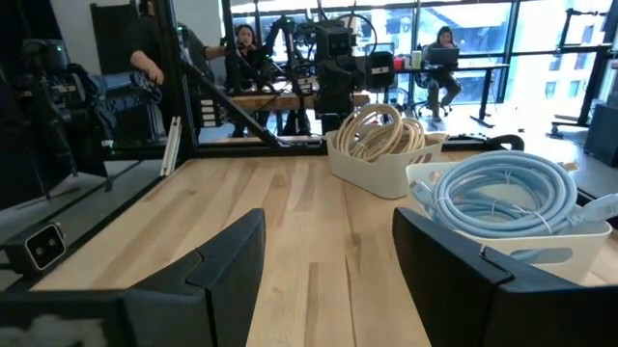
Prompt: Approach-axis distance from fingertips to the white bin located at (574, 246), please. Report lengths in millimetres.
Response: Approximately 135 mm

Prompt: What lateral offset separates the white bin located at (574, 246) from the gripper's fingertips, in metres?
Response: Right: 0.221 m

